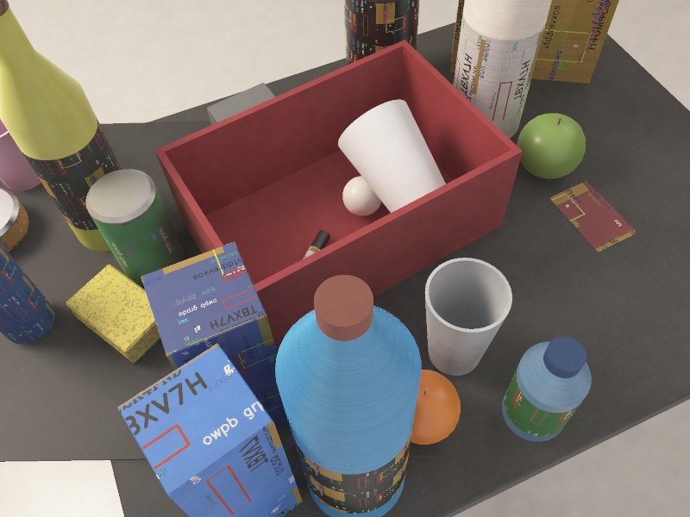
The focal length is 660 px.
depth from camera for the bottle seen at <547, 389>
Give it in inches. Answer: 20.7 inches.
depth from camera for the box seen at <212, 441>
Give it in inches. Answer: 15.7 inches.
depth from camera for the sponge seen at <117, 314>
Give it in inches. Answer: 25.5 inches.
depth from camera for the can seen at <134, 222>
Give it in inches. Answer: 24.0 inches.
